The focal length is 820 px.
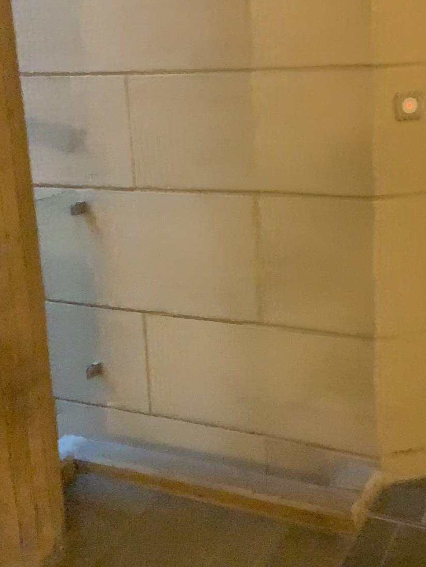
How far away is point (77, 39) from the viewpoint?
2.66m

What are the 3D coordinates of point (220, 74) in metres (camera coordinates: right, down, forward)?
(0.02, -0.64, 2.47)

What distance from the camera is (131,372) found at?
2.98 meters

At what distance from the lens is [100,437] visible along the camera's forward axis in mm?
3079

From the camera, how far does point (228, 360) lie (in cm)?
278

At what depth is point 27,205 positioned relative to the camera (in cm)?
215

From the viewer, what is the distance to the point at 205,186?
2.61 meters

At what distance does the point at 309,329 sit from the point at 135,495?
756 mm

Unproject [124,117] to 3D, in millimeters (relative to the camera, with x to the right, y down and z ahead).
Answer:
(-293, -548, 2673)

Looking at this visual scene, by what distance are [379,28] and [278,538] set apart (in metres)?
1.48

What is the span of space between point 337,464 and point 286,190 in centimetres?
89

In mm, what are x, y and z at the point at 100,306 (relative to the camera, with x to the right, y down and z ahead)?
(-398, 80, 2947)

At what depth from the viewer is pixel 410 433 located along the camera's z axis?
266 centimetres

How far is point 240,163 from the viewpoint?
99.8 inches

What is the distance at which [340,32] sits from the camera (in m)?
2.26

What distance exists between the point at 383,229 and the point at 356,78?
45 cm
